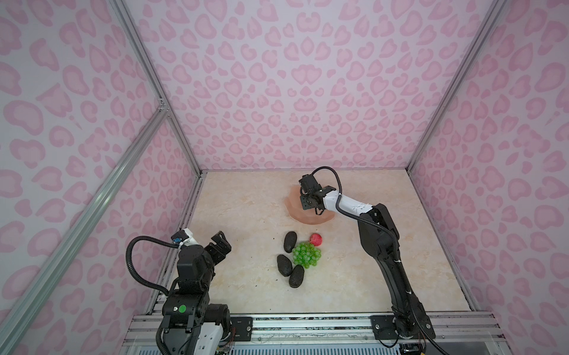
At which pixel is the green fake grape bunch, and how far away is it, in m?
(305, 254), 0.860 m
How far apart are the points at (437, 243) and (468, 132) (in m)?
0.472
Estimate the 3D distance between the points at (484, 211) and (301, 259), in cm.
69.0
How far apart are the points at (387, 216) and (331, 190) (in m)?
0.217
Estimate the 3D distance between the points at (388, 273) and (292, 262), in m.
0.368
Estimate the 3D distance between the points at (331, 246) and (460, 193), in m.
0.579
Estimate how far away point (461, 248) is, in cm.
91.5
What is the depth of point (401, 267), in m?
0.624
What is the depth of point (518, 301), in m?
0.684
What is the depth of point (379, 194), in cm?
112.5
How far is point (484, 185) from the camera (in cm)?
80.3
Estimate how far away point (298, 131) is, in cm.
108.5
